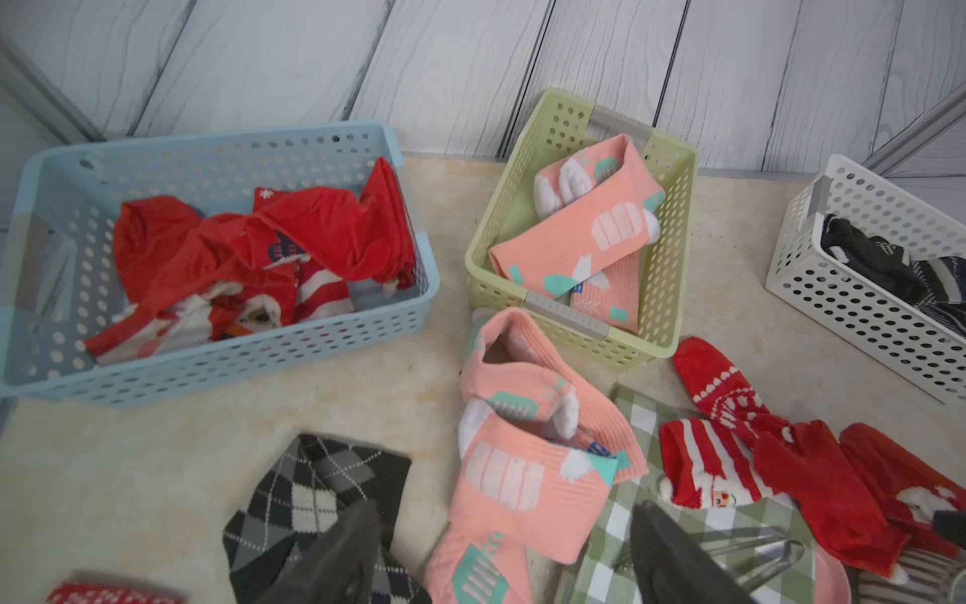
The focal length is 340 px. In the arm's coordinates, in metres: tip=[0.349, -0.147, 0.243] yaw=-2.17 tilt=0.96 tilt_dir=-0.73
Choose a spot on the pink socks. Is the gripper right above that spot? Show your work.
Pink socks: pixel (522, 471)
Spot straight below the gripper: (448, 508)
Offset right in the image ≈ 0.052 m
Offset up in the image ≈ 0.023 m
Image right, in the arm's axes = (cos(yaw), sin(yaw)) = (cos(-2.17), sin(-2.17)) = (-0.564, -0.826)
Image up, in the arm's axes = (-sin(yaw), cos(yaw)) = (0.826, -0.564)
Move = offset right × image right + offset up × image up = 0.052 × (-0.564, -0.826) + 0.023 × (0.826, -0.564) = (-0.010, -0.056) m
New position = tip + move = (0.349, -0.147) + (-0.010, -0.056) = (0.339, -0.203) m
Length of the move = √((-0.010)² + (-0.056)²) = 0.057 m
Lined up (within 0.02 m)? 0.057 ≥ 0.02, so no
